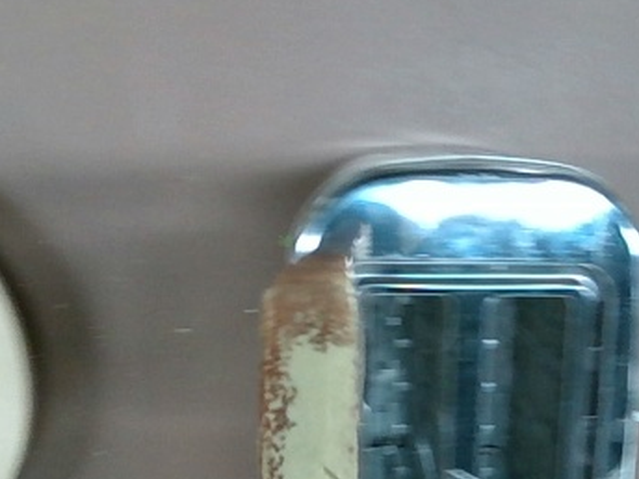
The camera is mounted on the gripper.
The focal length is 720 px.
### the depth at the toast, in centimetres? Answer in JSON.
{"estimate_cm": 12.6}

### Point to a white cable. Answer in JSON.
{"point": null}

